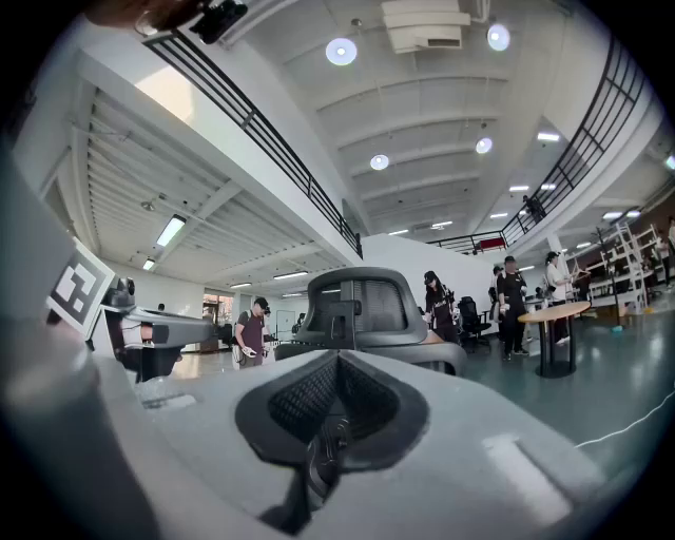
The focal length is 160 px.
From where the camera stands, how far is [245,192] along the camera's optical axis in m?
1.693

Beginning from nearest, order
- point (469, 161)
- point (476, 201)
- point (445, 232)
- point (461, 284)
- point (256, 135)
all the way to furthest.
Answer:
point (256, 135)
point (461, 284)
point (469, 161)
point (476, 201)
point (445, 232)

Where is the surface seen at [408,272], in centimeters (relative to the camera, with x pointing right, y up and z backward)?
(196.8, -6.7, -430.1)

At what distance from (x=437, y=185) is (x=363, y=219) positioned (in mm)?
3529

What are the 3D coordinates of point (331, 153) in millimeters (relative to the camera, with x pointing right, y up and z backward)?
(-201, 3144, -3723)

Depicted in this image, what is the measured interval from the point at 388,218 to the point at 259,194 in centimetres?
741.2

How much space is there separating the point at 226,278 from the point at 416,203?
8.339m

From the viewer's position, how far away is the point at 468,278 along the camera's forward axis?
3591 mm

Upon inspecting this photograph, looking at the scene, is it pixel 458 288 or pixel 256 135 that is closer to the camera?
pixel 256 135

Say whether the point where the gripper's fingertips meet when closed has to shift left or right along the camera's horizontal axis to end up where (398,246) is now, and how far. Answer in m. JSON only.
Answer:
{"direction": "right", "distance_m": 1.773}

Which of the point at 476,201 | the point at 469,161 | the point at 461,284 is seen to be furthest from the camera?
the point at 476,201

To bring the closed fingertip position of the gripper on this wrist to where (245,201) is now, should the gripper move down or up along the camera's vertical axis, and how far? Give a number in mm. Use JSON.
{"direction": "up", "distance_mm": 960}

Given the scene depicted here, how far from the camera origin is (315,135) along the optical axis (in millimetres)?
2925

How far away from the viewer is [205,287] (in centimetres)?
484.6

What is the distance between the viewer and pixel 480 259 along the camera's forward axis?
3.538m

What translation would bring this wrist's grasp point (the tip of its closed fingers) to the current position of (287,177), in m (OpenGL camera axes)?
(-0.629, 1.192, -1.642)

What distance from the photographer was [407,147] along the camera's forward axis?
421.0cm

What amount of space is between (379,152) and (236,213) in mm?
4809

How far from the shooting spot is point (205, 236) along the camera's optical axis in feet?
7.754

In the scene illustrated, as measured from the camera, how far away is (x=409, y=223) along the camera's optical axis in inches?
318.27

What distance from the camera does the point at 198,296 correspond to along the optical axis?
15.018 feet

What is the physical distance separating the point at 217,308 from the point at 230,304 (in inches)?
20.66

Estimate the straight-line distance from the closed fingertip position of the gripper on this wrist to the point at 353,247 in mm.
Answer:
4813

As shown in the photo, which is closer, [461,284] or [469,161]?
[461,284]

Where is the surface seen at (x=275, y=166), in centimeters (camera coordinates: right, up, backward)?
(-72.4, 119.3, -156.4)

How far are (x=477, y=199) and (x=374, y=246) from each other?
5.917 meters

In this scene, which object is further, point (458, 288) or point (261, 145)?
point (458, 288)
